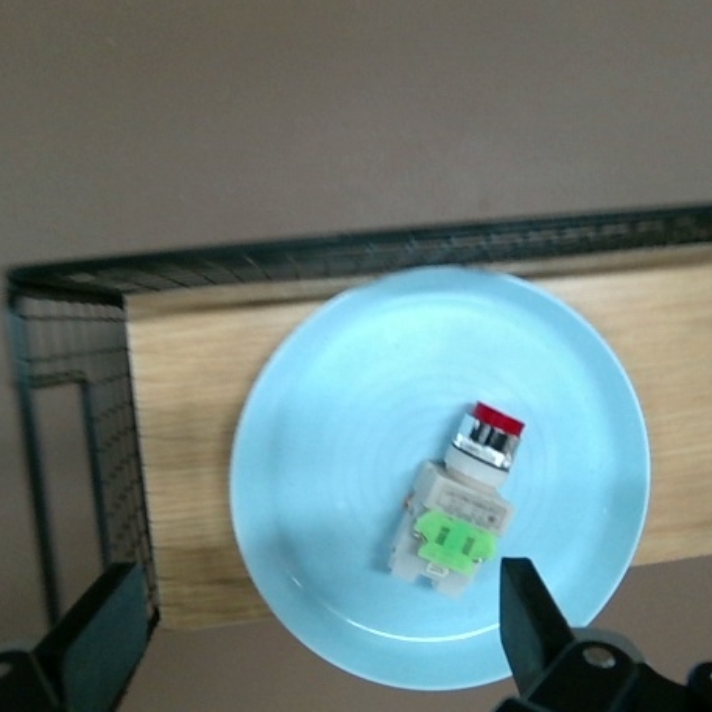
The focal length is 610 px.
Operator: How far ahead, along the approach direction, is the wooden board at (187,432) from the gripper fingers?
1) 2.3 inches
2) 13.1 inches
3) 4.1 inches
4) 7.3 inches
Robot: 3
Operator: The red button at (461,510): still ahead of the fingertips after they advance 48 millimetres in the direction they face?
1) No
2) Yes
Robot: 2
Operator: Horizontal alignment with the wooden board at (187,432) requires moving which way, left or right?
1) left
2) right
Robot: 1
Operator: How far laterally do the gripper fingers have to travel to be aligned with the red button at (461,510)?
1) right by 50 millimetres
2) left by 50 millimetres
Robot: 1
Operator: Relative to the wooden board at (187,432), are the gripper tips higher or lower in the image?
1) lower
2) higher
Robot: 1
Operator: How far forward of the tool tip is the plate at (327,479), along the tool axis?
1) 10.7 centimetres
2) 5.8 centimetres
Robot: 1
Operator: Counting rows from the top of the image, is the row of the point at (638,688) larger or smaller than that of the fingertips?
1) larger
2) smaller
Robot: 1
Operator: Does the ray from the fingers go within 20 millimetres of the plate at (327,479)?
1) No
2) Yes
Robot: 2
